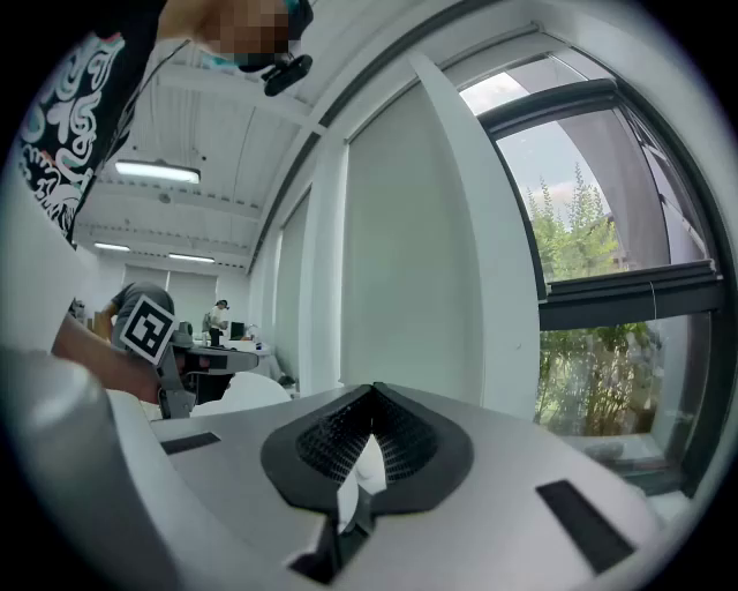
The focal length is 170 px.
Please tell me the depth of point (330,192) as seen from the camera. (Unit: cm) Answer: roughly 108 centimetres
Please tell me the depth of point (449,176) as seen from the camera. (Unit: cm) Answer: roughly 53 centimetres
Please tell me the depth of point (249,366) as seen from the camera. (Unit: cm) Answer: roughly 22 centimetres
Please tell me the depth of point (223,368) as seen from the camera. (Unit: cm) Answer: roughly 19 centimetres
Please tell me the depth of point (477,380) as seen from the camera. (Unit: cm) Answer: roughly 44 centimetres
